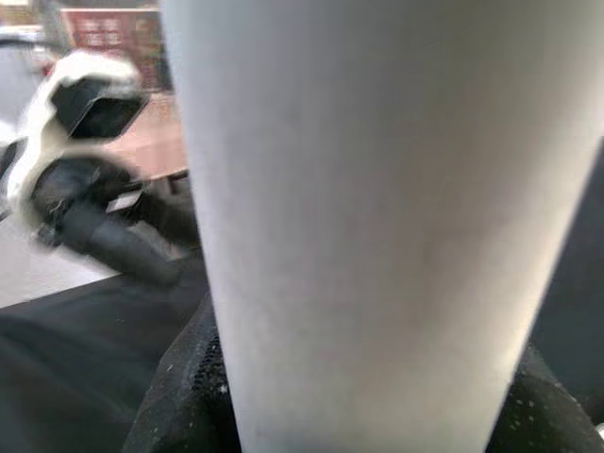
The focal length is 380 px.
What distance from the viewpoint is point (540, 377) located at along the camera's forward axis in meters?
0.064

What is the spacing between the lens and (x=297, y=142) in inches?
1.73

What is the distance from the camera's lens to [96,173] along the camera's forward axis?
0.714 ft

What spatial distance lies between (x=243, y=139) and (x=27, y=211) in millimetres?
220

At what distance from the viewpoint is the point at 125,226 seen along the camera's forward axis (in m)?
0.203

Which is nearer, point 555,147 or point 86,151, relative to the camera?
point 555,147

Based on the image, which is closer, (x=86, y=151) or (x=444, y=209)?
(x=444, y=209)

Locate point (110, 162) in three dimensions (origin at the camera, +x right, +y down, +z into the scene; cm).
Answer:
(-11.9, -3.7, 23.4)

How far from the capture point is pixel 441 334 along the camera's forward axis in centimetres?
5.3

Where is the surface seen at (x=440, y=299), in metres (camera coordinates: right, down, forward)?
(0.018, 0.010, 0.050)

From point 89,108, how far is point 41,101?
27 millimetres

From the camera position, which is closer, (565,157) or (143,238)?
(565,157)

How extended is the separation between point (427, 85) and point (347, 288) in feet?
0.087

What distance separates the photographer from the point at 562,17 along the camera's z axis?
3.6 centimetres

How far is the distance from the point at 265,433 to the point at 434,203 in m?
0.046

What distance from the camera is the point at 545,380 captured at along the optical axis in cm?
6.4

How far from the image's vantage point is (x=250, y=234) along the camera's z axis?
0.052 m
